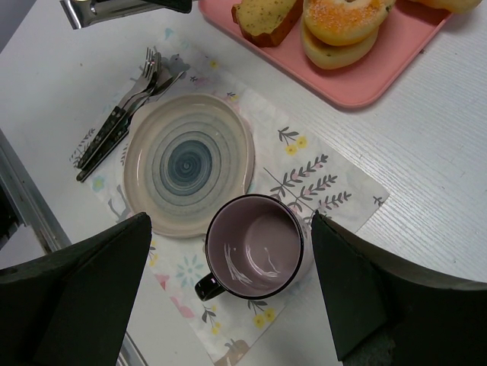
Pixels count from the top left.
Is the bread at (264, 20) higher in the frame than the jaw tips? Yes.
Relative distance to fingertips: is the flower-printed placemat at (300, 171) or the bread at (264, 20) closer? The flower-printed placemat, it's closer.
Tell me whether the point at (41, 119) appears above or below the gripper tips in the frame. In the frame, the point at (41, 119) is above the gripper tips.
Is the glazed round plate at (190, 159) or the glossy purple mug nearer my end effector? I'd say the glossy purple mug.
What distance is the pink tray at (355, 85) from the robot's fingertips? The gap is 25.8 cm.
